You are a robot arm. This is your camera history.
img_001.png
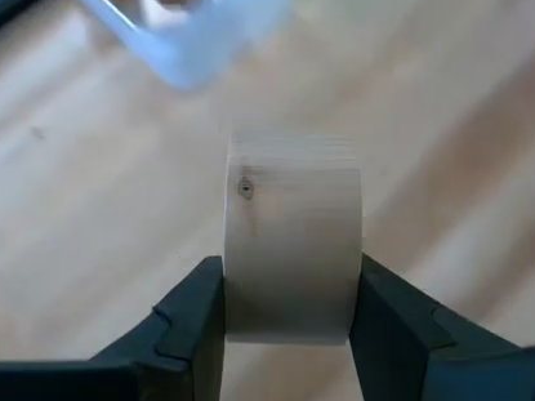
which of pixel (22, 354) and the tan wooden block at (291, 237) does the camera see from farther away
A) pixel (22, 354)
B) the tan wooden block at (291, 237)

A)

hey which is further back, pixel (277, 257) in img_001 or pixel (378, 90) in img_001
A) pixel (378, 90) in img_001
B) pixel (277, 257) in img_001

A)

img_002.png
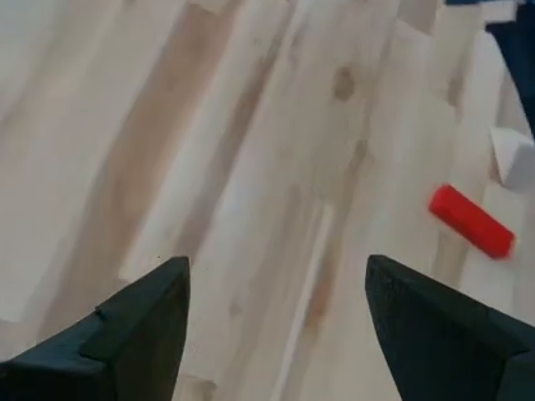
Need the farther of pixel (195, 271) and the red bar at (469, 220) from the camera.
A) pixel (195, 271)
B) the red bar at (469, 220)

B)

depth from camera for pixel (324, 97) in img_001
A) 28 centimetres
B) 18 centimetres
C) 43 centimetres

A)

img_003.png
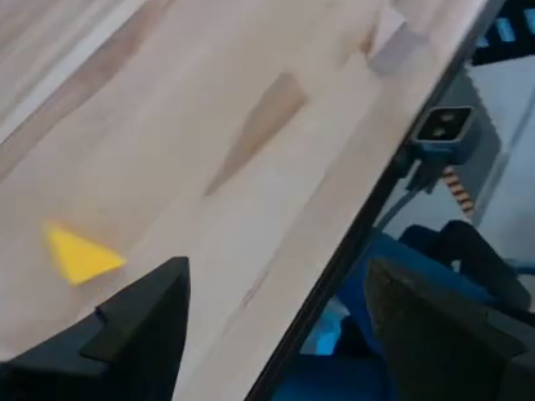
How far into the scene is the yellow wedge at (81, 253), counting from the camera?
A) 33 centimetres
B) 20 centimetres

B)

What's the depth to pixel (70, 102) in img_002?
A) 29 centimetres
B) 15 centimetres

A)

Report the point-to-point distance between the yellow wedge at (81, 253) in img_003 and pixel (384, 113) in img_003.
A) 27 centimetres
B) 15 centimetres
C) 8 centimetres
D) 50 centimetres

A)

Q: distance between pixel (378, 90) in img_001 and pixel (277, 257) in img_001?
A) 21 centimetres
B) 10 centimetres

A)

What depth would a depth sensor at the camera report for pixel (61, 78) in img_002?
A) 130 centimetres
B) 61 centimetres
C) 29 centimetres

C)

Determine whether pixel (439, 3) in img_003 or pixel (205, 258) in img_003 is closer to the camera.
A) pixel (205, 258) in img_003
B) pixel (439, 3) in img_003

A)

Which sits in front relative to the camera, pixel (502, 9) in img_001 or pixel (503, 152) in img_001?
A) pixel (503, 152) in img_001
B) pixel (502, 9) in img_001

A)

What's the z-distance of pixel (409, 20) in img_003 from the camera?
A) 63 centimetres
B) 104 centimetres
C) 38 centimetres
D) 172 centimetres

C)

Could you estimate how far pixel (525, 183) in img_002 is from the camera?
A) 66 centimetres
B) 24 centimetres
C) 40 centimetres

C)

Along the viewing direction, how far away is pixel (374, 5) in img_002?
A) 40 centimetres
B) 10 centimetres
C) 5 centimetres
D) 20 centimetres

A)

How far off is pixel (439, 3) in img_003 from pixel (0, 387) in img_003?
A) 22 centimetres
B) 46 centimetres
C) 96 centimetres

B)

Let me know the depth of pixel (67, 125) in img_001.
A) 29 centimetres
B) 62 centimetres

A)

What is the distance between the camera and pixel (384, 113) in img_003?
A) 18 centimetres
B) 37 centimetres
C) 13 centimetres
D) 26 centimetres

B)

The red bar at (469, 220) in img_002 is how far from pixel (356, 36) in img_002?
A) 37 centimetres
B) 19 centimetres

B)

